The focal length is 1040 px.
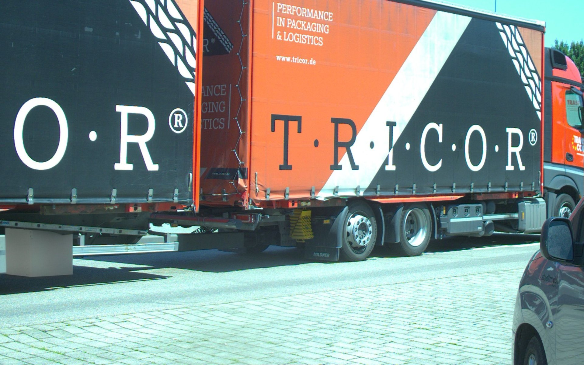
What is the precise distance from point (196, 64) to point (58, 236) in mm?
2840

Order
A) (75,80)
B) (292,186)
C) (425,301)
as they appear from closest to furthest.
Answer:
1. (425,301)
2. (75,80)
3. (292,186)

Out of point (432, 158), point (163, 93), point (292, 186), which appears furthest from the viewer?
point (432, 158)

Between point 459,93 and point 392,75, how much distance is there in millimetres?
1758

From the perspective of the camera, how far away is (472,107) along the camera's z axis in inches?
668

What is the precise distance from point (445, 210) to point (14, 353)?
10.3m

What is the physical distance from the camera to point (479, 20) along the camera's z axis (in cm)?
1689

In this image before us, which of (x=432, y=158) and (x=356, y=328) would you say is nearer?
(x=356, y=328)

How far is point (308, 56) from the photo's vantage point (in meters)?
14.0

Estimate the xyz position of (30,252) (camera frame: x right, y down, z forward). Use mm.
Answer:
(-2733, 765, 10976)

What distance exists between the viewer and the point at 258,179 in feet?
43.7

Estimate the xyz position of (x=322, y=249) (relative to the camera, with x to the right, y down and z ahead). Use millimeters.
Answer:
(462, 986, 14645)

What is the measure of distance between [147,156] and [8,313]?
2.98m

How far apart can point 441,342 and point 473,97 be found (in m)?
9.26

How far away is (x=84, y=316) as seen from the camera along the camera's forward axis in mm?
9682

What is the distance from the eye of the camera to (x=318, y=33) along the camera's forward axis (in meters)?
14.1

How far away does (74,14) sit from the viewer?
36.6 feet

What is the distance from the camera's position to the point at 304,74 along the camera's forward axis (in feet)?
45.7

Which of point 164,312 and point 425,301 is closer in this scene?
point 164,312

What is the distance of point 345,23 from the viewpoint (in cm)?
1453

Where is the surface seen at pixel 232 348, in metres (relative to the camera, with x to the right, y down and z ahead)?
(-0.41, 1.22, 7.52)

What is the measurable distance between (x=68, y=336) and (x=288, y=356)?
1.72 metres

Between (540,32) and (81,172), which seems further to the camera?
(540,32)
